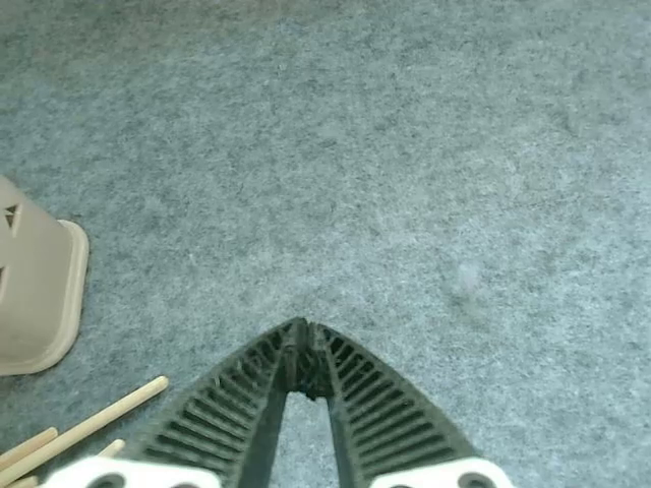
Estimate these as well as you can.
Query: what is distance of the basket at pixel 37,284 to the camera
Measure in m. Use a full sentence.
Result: The basket at pixel 37,284 lies at roughly 0.182 meters from the camera.
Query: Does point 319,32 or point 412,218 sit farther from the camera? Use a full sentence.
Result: As for point 319,32 and point 412,218, the farther away is point 319,32.
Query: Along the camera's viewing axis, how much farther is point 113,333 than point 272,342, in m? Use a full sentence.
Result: Seen from the camera, point 113,333 lies further off than point 272,342 by about 0.084 meters.
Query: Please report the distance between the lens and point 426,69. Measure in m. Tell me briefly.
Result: Point 426,69 lies at roughly 0.251 meters from the camera.
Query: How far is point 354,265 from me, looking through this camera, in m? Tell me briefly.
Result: From the lens, point 354,265 is about 0.204 meters away.
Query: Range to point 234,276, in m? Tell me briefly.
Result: Point 234,276 sits 0.206 meters from the camera.
